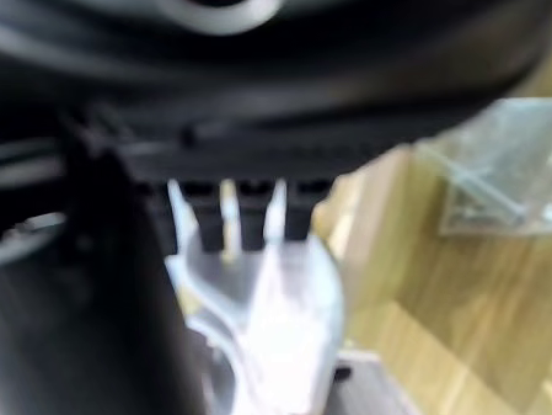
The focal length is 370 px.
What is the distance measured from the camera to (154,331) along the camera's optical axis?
0.07 m

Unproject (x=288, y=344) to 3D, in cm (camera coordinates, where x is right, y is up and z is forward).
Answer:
(0.5, -6.0, 15.9)

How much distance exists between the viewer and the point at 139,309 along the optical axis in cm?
6.3

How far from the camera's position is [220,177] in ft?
0.24

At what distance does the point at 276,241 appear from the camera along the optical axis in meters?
0.15

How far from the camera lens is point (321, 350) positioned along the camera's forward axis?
0.16m

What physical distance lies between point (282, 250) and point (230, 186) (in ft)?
0.12

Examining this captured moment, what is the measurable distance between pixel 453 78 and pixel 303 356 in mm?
134

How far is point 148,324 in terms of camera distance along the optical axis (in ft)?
0.21

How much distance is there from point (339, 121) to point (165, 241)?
9.7 centimetres

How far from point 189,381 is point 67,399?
0.03 m

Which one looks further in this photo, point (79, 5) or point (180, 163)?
point (180, 163)

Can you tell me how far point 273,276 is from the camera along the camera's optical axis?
0.15 meters

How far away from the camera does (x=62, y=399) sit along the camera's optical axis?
57 millimetres

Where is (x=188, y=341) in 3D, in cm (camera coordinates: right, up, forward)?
(-2.0, -3.0, 8.0)

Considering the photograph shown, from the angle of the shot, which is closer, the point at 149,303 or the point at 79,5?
the point at 79,5
